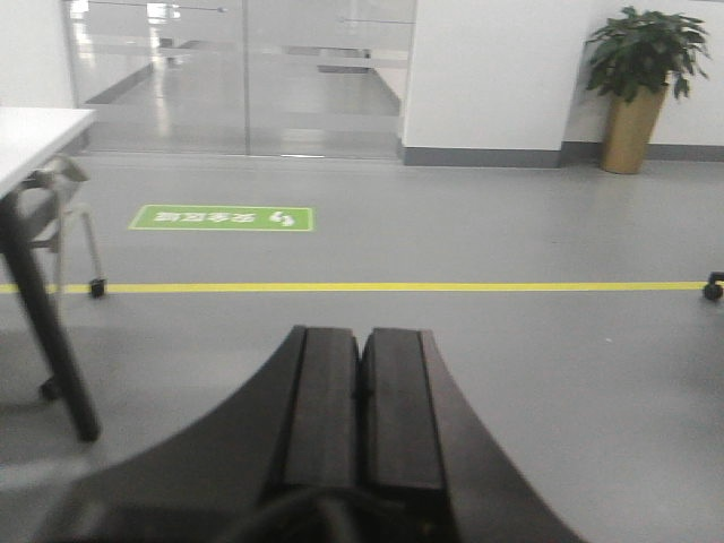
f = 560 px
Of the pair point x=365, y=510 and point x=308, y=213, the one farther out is point x=308, y=213.
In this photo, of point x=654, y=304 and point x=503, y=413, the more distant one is point x=654, y=304.
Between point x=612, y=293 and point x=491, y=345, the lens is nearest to point x=491, y=345.
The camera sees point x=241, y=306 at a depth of 6.0 feet.
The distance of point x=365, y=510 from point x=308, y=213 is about 8.5 feet.
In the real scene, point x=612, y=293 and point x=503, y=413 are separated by 2.9 feet, point to point.
